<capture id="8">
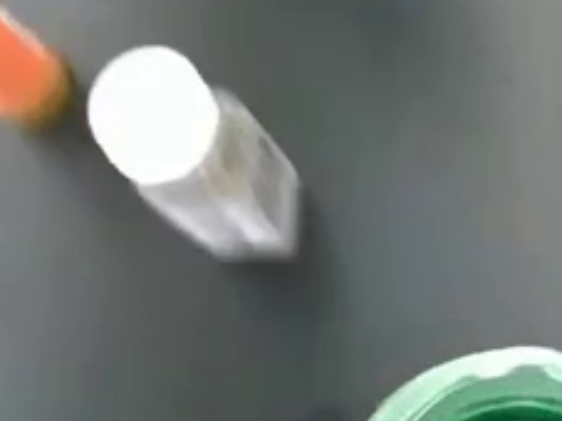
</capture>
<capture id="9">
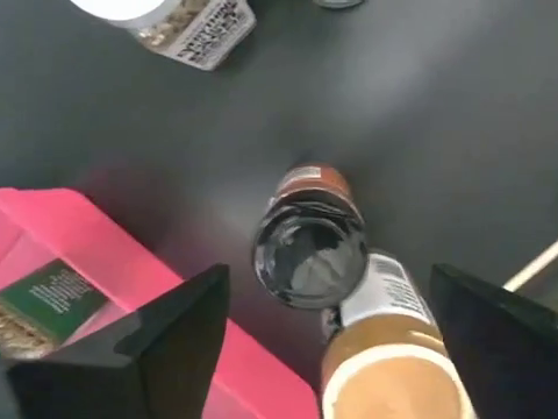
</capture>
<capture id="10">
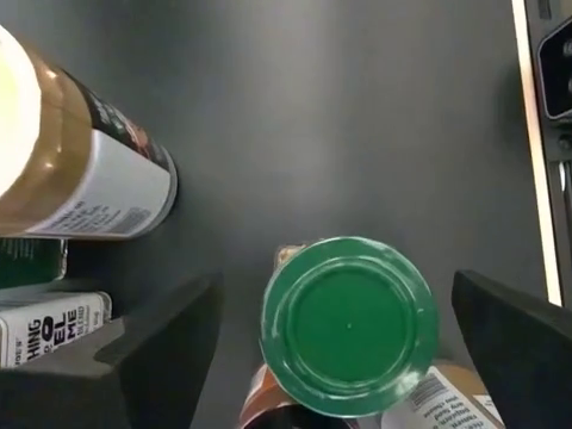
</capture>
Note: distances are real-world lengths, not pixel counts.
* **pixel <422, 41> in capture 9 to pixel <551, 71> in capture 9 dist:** 7.7 centimetres.
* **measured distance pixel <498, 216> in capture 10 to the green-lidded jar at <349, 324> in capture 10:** 15.3 centimetres.
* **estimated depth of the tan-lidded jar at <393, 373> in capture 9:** 13.9 centimetres.
